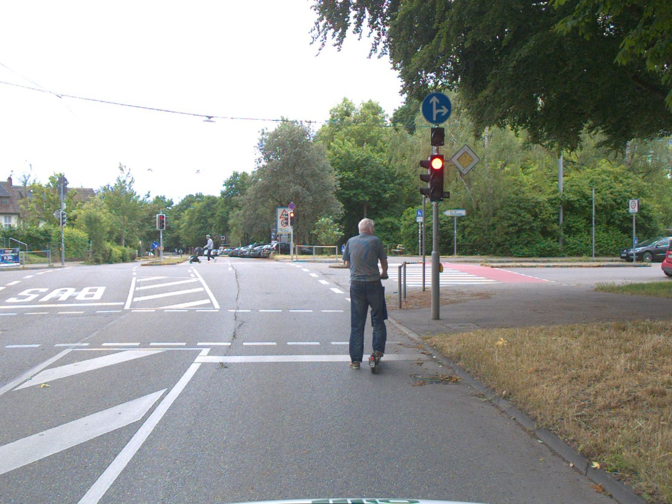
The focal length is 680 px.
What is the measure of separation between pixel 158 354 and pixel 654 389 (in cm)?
634

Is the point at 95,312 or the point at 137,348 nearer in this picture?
the point at 137,348

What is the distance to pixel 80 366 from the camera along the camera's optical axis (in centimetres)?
846

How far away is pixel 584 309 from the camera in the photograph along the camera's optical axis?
14273 mm

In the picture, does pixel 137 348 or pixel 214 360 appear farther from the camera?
pixel 137 348

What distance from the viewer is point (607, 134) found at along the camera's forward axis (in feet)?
62.0

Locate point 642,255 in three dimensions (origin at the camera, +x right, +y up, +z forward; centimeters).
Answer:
(1797, -21, 3993)

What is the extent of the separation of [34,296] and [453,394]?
15.1m

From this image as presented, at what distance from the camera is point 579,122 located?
60.4 feet

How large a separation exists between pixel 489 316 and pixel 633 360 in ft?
21.2

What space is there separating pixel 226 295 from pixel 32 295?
562 centimetres

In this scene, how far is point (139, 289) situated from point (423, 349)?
12.9m

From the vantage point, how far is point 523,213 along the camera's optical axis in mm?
43519

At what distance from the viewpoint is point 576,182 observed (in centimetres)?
4489

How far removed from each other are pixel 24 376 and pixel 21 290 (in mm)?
14078

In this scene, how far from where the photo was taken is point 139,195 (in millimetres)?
62268

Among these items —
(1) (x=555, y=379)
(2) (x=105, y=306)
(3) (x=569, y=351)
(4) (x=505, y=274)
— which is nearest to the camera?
(1) (x=555, y=379)

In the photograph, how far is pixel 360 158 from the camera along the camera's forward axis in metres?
62.1

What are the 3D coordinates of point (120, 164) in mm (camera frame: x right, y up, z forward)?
(-19906, 7696, 62458)

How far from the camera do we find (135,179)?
63439 mm

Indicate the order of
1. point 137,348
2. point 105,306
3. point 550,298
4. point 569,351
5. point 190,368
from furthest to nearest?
point 550,298 > point 105,306 > point 137,348 > point 190,368 > point 569,351

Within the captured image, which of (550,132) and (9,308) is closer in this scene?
(9,308)

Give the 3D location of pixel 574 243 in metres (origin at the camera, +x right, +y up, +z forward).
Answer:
(15.51, 0.51, 44.21)
